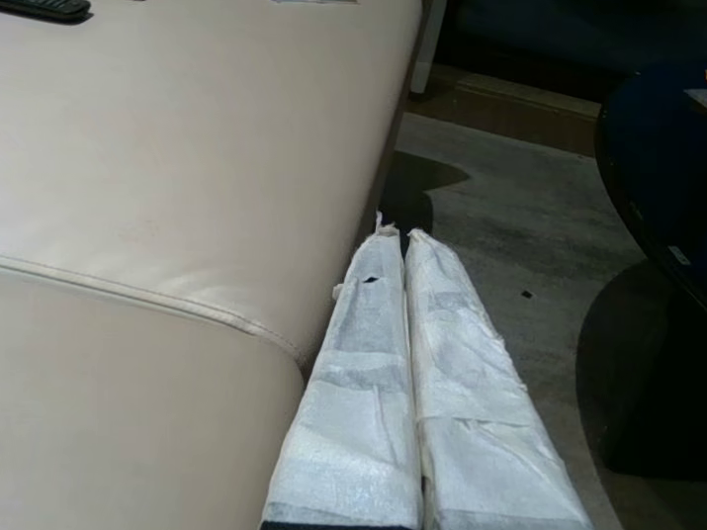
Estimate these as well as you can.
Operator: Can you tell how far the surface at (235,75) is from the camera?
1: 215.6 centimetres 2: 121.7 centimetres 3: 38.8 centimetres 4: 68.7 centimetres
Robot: 4: 68.7 centimetres
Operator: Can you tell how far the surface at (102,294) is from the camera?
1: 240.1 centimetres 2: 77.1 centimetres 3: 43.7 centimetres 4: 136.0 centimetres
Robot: 3: 43.7 centimetres
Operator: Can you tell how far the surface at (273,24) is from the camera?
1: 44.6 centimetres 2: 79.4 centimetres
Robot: 2: 79.4 centimetres
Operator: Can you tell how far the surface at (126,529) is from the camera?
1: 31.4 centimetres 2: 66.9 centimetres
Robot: 1: 31.4 centimetres
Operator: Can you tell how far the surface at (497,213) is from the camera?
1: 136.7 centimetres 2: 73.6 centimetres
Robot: 1: 136.7 centimetres
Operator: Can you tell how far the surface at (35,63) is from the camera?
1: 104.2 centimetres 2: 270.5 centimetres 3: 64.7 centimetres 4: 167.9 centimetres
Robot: 3: 64.7 centimetres
